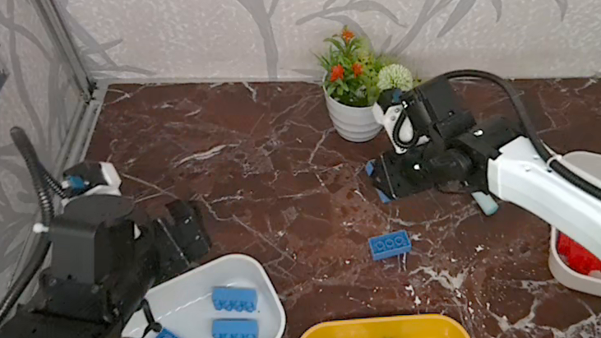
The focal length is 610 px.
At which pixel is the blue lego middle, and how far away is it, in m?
(226, 298), 0.907 m
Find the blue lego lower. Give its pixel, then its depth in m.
(227, 328), 0.916 m
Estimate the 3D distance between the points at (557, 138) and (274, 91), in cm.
56.1
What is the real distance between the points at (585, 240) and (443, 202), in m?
0.491
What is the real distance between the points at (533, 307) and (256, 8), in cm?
71.4
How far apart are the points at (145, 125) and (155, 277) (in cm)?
60.1
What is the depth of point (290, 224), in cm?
102.2
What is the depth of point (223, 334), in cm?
87.7
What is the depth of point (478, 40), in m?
1.206
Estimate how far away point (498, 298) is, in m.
0.940
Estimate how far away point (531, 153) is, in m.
0.629
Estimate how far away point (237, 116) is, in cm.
117.9
